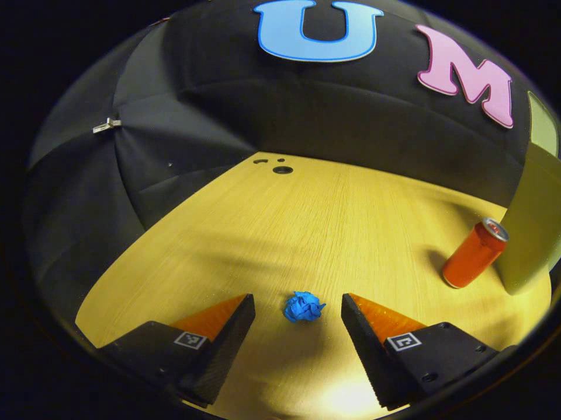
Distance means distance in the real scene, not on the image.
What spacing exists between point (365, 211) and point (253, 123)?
1.354ft

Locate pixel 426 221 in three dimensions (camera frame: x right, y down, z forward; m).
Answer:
(0.304, 0.025, 0.303)

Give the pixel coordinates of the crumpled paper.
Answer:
[304,307]

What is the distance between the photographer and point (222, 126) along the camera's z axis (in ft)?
1.70

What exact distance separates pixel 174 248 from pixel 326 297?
0.22 meters

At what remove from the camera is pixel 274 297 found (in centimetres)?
18.2

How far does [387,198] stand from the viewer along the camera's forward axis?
0.37 meters

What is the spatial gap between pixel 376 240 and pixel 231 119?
526 mm

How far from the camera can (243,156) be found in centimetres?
59.2

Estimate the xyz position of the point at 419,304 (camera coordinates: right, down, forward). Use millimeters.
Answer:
(170, 134, 155)

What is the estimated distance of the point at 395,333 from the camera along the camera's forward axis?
0.07 m

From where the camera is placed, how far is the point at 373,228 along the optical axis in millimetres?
287

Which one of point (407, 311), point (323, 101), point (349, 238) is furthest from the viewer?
point (323, 101)

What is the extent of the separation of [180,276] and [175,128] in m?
0.53

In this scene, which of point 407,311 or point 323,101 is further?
point 323,101

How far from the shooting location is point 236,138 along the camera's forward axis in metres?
0.55

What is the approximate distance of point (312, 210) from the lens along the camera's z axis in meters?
0.33
